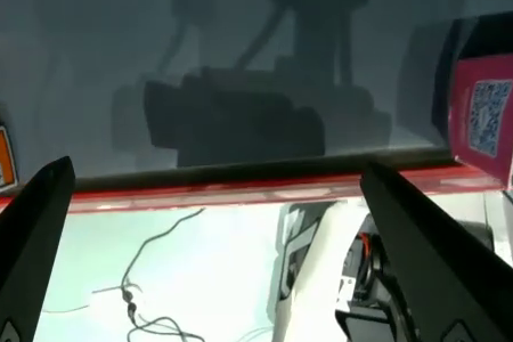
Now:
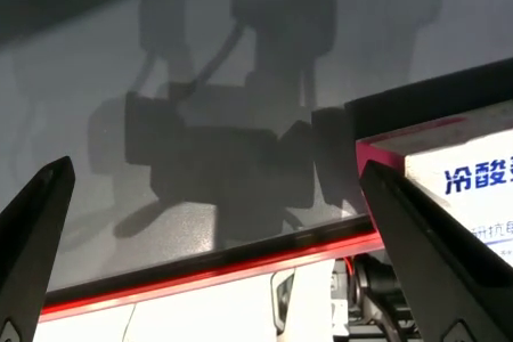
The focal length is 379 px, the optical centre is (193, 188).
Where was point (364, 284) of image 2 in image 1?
[376, 267]
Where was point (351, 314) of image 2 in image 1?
[356, 294]
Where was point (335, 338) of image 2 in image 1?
[337, 312]
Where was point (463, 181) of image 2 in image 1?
out of view
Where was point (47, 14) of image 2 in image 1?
out of view
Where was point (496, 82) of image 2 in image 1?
out of view
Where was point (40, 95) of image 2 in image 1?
out of view
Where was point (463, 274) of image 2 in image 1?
on the gripper
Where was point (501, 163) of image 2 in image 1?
out of view
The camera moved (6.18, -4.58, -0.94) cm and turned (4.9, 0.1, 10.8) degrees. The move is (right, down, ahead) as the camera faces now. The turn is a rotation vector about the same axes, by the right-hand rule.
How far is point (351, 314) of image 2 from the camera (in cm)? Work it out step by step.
Same point in image 1: (356, 294)
Lens distortion: small
Without the rotation = (356, 294) rotated by (-4.9, -0.1, -10.8) degrees = (380, 296)
Parallax in x = 380 - 351 = 29 px
Pixels from centre = 380 - 193 = 187 px
Depth = (focal length * move right - pixels from centre * move ahead) / parallax = (379 * 6.18 - 187 * (-0.94)) / 29 = (2342.22 - (-175.78)) / 29 = 2518 / 29 = 86.8 cm
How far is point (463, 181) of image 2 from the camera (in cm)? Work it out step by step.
Same point in image 1: out of view, so can't triangulate
Depth ≈ 11.4 cm
